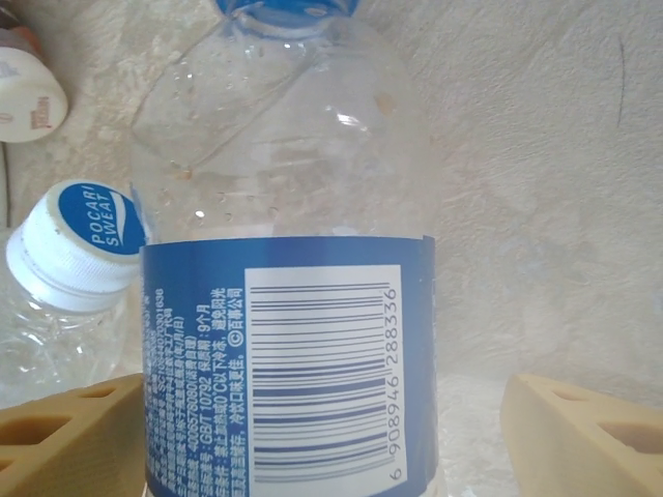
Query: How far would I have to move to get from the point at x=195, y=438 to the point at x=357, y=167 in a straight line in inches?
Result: 3.0in
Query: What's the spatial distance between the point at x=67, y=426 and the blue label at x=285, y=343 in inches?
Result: 1.7in
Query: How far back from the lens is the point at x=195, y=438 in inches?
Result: 2.4in
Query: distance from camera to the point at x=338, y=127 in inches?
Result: 4.4in
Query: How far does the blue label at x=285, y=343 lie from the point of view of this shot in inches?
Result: 2.1in
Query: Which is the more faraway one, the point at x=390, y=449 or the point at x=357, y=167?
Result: The point at x=357, y=167
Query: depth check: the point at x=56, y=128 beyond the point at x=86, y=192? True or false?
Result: True
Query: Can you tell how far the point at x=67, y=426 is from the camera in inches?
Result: 2.7in
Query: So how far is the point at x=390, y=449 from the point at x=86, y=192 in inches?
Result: 3.8in
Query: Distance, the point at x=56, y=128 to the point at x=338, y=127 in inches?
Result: 5.1in
